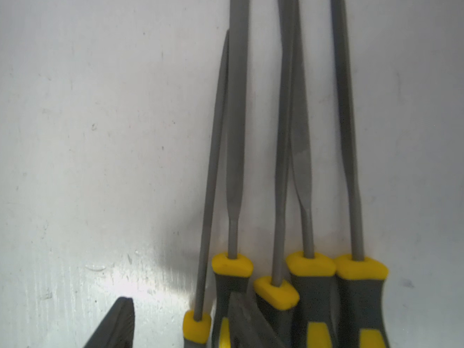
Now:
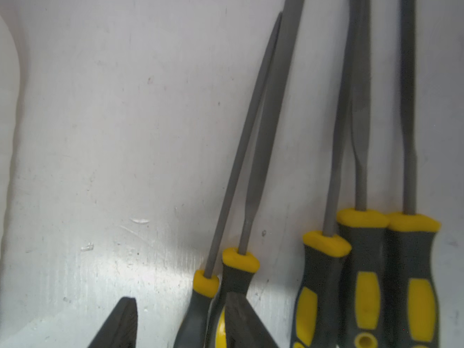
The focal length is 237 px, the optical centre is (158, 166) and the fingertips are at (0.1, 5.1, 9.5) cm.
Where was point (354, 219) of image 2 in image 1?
[300, 267]
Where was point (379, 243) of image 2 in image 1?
[329, 290]
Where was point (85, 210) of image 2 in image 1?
[41, 258]
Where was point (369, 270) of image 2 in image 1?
[319, 321]
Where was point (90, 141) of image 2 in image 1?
[40, 189]
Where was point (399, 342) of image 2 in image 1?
out of view
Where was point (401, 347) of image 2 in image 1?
out of view
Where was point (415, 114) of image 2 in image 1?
[356, 155]
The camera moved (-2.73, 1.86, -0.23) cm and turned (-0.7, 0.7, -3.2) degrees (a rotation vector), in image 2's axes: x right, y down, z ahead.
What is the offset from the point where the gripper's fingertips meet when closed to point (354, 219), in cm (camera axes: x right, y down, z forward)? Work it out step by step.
In image 1: (300, 267)
Lens distortion: small
Without the rotation = (300, 267) rotated by (0.7, -0.7, 3.2) degrees = (290, 270)
Parallax in x = 290 - 354 = -64 px
Pixels from centre = 290 - 158 = 132 px
Depth = (focal length · move right - pixels from centre · move ahead) / parallax = (237 · (-2.73) - 132 · (-0.23)) / (-64) = (-647.01 - (-30.36)) / (-64) = -616.65 / (-64) = 9.6 cm
Right of the camera ≈ 8.0 cm
Down from the camera ≈ 2.0 cm
Offset = (right, down, depth) - fingertips = (8.0, 2.0, 9.6) - (0.1, 5.1, 9.5) = (7.9, -3.1, 0.1) cm
Between the fingers? no
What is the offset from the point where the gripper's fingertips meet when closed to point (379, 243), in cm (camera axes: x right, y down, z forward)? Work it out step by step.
In image 1: (329, 290)
Lens distortion: small
Without the rotation = (329, 290) rotated by (0.7, -0.7, 3.2) degrees = (317, 294)
Parallax in x = 317 - 379 = -62 px
Pixels from centre = 317 - 158 = 159 px
Depth = (focal length · move right - pixels from centre · move ahead) / parallax = (237 · (-2.73) - 159 · (-0.23)) / (-62) = (-647.01 - (-36.57)) / (-62) = -610.44 / (-62) = 9.8 cm
Right of the camera ≈ 9.2 cm
Down from the camera ≈ 3.0 cm
Offset = (right, down, depth) - fingertips = (9.2, 3.0, 9.8) - (0.1, 5.1, 9.5) = (9.1, -2.1, 0.3) cm
Between the fingers? no
